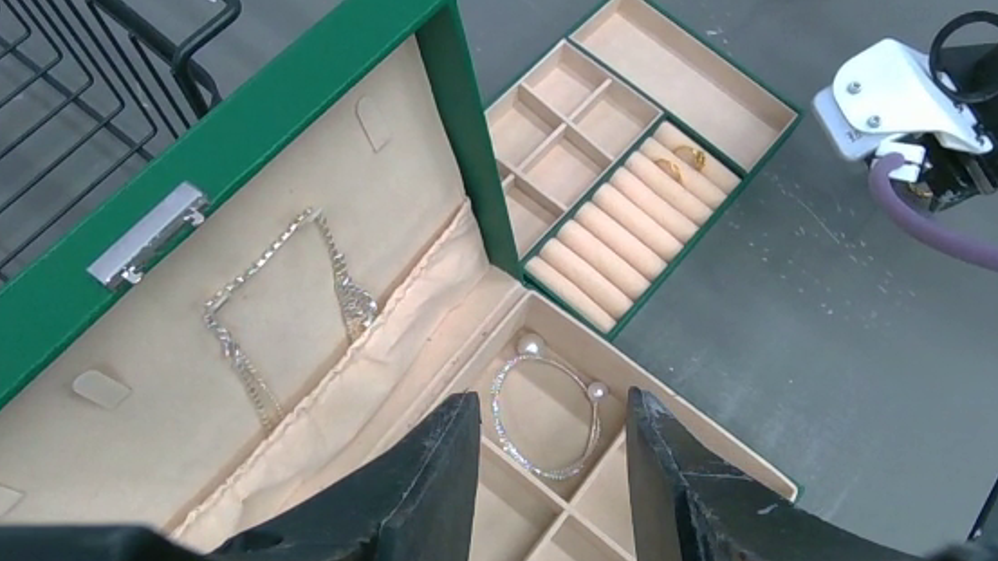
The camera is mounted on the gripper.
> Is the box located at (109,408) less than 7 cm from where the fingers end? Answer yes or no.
No.
